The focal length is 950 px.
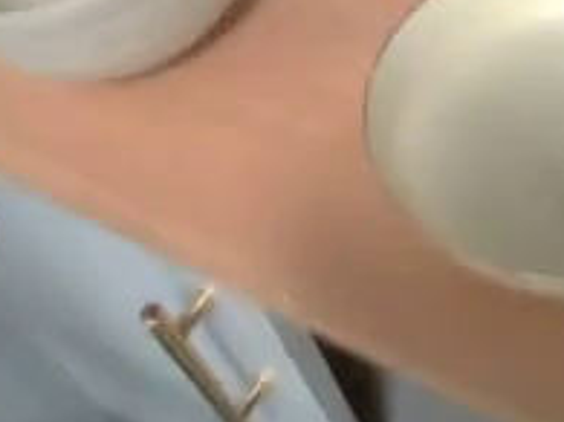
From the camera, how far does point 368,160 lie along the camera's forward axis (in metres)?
0.35

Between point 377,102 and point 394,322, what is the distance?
0.08m

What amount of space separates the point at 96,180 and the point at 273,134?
0.245 ft

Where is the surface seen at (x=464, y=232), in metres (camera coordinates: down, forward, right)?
(0.007, 0.304, 0.058)

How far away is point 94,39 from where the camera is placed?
351 mm

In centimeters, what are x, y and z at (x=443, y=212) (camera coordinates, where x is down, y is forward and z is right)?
(0.1, 31.1, 5.3)

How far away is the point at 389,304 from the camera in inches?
12.29

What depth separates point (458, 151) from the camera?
32.9 centimetres

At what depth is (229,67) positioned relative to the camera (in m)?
0.40

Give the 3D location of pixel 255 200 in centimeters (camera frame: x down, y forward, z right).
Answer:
(-0.4, 35.4, -1.0)

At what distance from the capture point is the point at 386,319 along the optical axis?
309mm

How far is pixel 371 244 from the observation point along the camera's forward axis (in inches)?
12.89

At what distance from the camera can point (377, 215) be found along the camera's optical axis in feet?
1.09

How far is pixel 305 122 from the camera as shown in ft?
1.21
